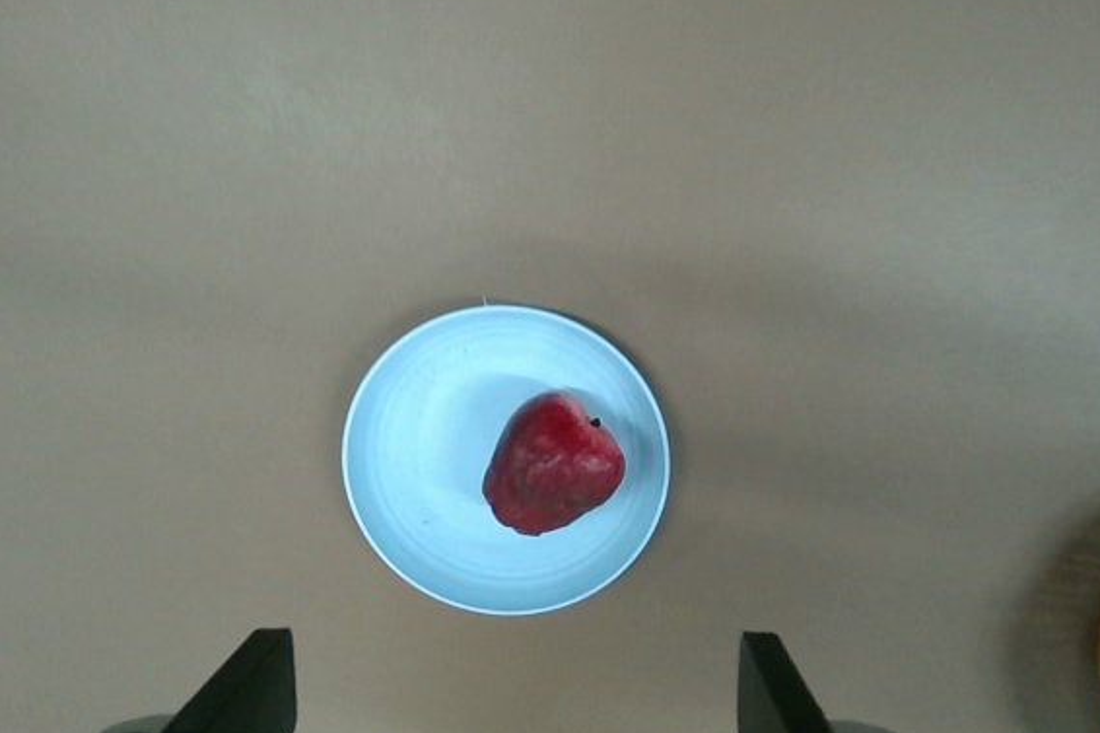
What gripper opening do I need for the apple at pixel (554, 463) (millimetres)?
I'd put it at 77 millimetres.

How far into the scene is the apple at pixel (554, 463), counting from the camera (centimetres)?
Roughly 38.4 centimetres from the viewpoint.

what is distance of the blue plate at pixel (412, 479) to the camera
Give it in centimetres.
Estimated at 48.2 centimetres.

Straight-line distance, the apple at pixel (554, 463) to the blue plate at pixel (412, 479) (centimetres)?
Looks like 13.6 centimetres.

